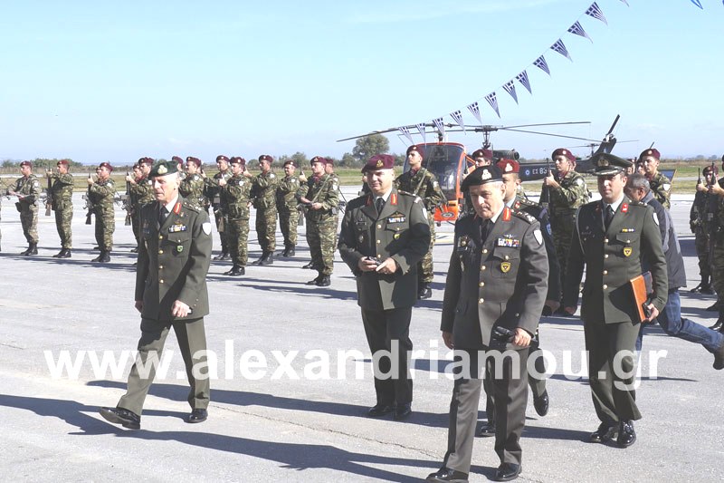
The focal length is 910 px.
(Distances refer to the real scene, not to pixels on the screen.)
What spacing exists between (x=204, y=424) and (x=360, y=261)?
1649mm

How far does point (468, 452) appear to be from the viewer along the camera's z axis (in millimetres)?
5199

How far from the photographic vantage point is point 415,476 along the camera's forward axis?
17.8 ft

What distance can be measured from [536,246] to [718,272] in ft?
18.8

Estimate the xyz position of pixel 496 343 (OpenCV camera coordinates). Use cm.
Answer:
(79, 60, 531)

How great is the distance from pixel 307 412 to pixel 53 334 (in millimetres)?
4449

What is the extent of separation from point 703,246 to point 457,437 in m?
9.45

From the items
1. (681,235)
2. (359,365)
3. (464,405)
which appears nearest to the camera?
(464,405)

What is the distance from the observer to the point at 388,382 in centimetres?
683

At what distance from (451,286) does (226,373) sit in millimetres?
3300

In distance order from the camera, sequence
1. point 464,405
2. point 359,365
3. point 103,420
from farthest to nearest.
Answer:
point 359,365, point 103,420, point 464,405

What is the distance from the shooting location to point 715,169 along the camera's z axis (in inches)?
469

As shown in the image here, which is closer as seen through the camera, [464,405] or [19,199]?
[464,405]

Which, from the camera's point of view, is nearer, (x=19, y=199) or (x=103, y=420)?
(x=103, y=420)

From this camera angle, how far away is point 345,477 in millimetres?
5398

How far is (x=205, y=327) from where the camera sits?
10.6 m

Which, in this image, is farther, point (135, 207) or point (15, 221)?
point (15, 221)

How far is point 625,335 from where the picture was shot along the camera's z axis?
19.9ft

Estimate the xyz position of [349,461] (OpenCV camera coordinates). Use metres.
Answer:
(-0.08, 1.38, 5.69)

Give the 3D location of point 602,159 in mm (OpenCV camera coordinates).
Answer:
(1661, -569, 6270)

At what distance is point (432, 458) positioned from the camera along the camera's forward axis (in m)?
5.75

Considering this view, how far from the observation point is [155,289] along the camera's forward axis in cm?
657

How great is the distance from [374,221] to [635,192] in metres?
2.34
